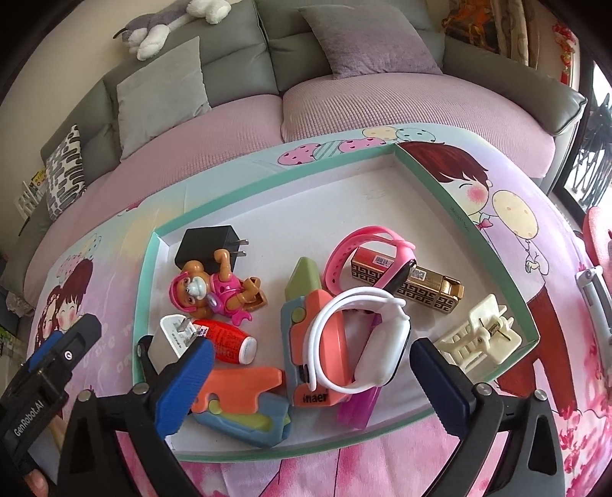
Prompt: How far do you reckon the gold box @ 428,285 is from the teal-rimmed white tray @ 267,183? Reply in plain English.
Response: My estimate is 18 cm.

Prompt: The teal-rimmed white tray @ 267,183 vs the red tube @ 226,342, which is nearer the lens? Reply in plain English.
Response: The red tube is closer.

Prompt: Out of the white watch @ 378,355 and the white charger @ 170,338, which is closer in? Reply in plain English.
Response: The white watch sits closer.

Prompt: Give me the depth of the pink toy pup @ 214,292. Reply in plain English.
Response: Estimated at 17 cm.

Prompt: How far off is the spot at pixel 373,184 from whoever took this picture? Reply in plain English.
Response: Roughly 23 cm.

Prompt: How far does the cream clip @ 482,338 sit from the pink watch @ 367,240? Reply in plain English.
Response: About 10 cm, straight-line.

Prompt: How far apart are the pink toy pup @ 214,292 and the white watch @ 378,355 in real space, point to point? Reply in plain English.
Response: They're about 12 cm apart.

